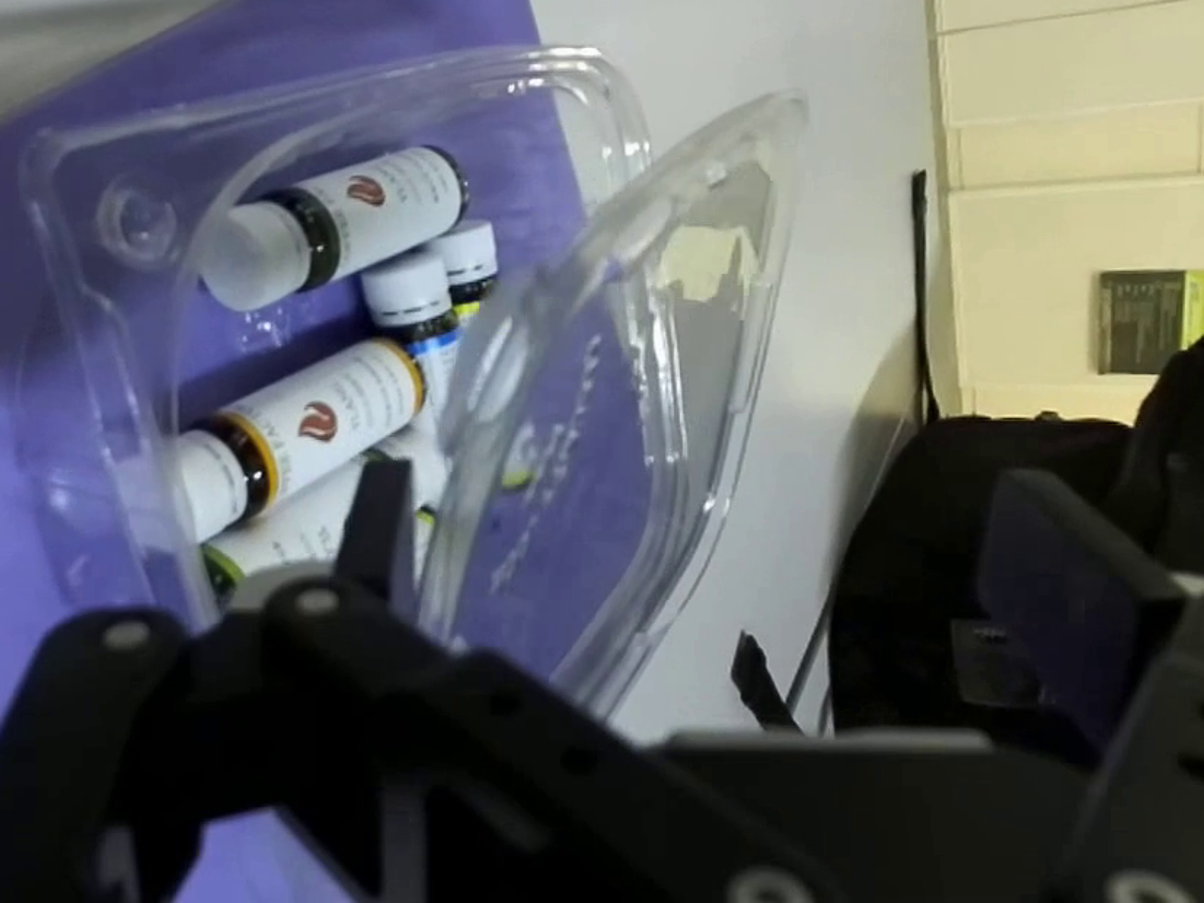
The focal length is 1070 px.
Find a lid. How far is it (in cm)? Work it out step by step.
Pixel: (402, 286)
Edges: (365, 304), (445, 277)
Size in the image = √((445 - 365)² + (304 - 277)²) = 84 px
Physical size ≈ 2.2 cm
Distance from the camera = focal length · physical size / size in the image = 1070 · 2.2 / 84 = 28.0 cm
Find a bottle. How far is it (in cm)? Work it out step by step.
Pixel: (323, 227)
Edges: (316, 177), (350, 273)
Size in the image = √((350 - 316)² + (273 - 177)²) = 102 px
Physical size ≈ 2.3 cm
Distance from the camera = focal length · physical size / size in the image = 1070 · 2.3 / 102 = 24.1 cm
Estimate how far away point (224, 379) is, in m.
0.244
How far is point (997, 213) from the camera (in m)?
4.270
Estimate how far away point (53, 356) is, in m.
0.210
